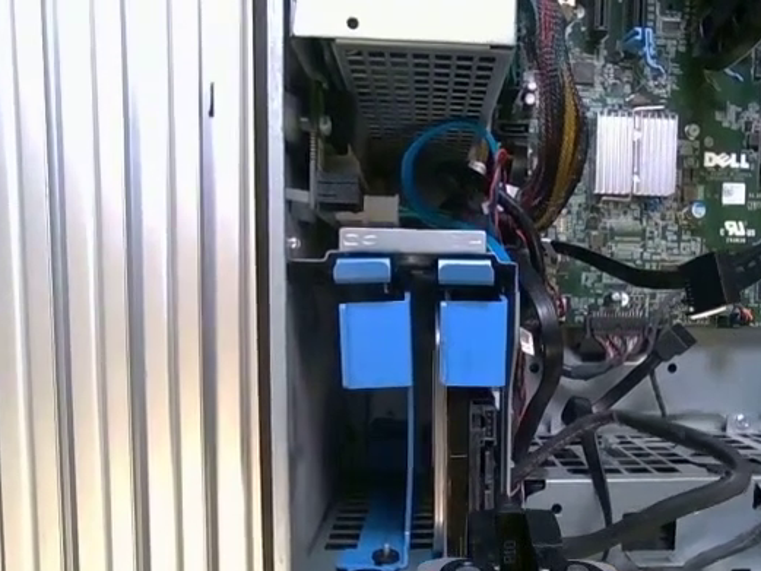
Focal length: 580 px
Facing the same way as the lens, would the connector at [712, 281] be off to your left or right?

Right.

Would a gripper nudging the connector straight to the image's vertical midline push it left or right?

Left.

